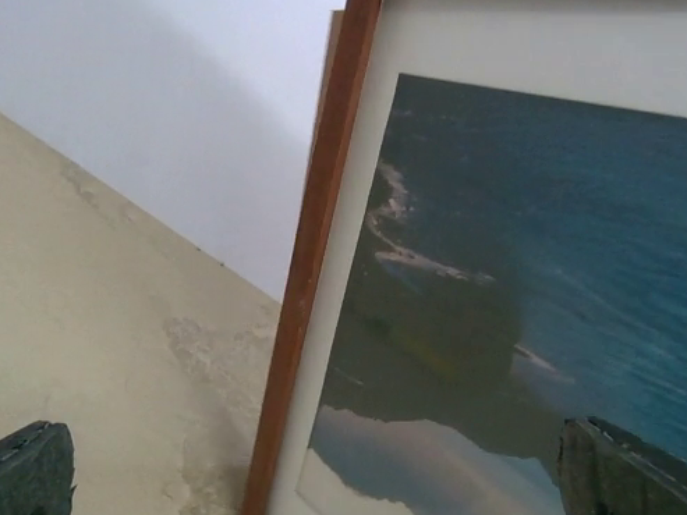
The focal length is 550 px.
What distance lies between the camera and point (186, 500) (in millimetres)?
413

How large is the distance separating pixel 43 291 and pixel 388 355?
30.6 centimetres

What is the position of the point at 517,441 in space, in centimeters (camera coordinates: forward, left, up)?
(27.8, -8.7, -9.3)

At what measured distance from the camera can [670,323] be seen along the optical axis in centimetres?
23.5

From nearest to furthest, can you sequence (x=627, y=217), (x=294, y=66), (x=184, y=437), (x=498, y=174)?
(x=627, y=217)
(x=498, y=174)
(x=184, y=437)
(x=294, y=66)

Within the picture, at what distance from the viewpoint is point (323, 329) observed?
0.347m

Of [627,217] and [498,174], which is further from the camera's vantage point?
[498,174]

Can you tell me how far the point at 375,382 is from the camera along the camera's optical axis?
32.7 centimetres

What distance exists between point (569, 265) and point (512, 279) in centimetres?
2.8

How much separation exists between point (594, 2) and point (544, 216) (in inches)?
3.77

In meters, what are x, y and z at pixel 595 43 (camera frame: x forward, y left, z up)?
(0.245, -0.111, 0.094)

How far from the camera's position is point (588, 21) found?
0.806 feet

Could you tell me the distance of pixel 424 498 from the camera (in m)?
0.314

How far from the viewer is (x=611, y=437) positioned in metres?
0.082

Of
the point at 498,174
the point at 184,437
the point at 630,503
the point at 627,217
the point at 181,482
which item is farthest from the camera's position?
the point at 184,437

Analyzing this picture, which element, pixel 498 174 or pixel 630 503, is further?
pixel 498 174

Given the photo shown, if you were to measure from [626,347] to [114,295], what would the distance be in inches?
17.07

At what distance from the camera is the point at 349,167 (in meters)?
0.326

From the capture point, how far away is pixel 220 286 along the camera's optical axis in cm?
67.2

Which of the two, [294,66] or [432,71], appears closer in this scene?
[432,71]

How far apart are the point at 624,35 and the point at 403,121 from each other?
0.360ft

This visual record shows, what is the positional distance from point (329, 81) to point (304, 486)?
0.879 feet

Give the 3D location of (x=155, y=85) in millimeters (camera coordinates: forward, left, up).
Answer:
(571, 202, 185)
